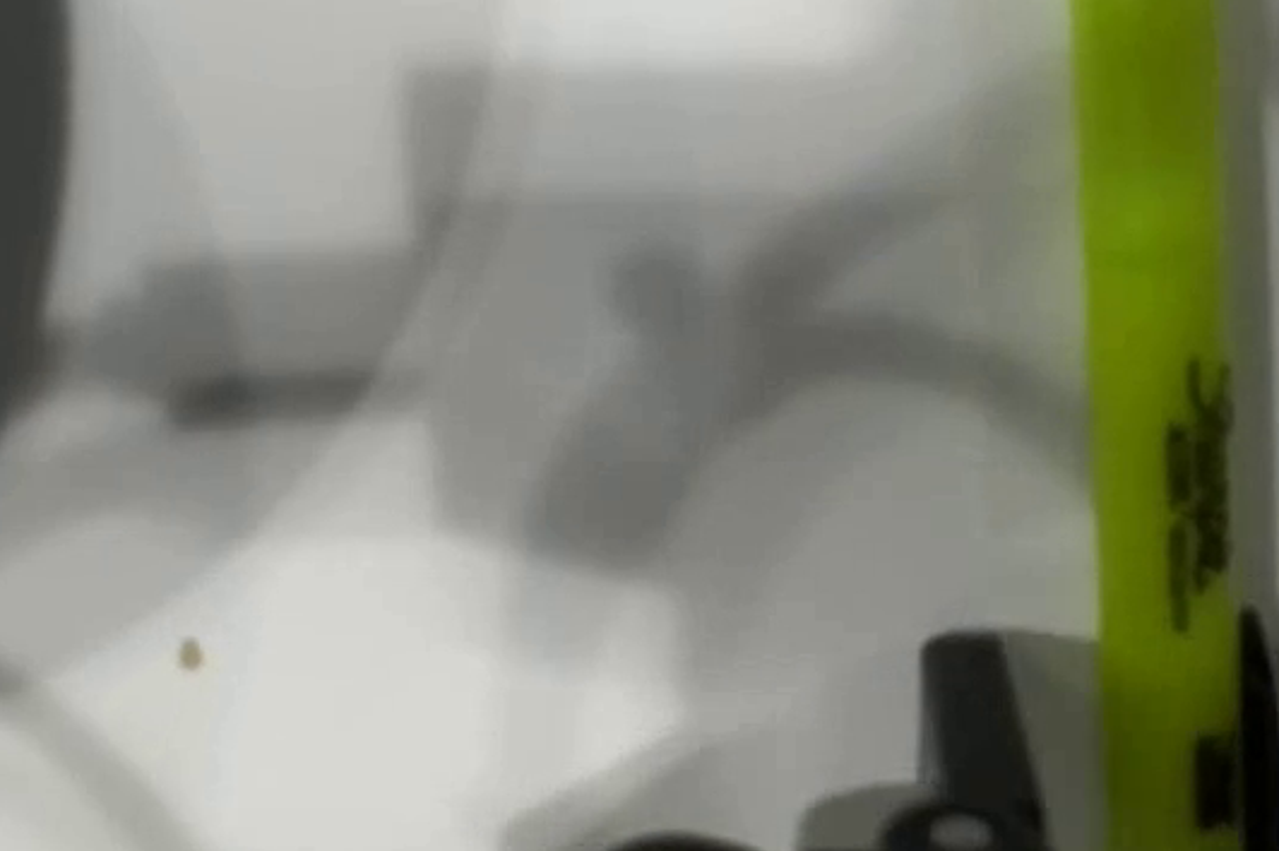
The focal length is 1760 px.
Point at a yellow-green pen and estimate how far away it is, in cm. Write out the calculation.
Position in the image: (1184, 782)
Edge pixels: (1088, 368), (1228, 363)
Span in the image = sqrt((1228 - 1088)^2 + (368 - 363)^2) = 140 px
Actual span: about 1.2 cm
Distance = focal length * actual span / span in the image = 1760 * 1.2 / 140 = 15.1 cm
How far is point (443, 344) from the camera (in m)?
0.161
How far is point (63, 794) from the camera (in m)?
0.175
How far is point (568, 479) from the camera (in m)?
0.166
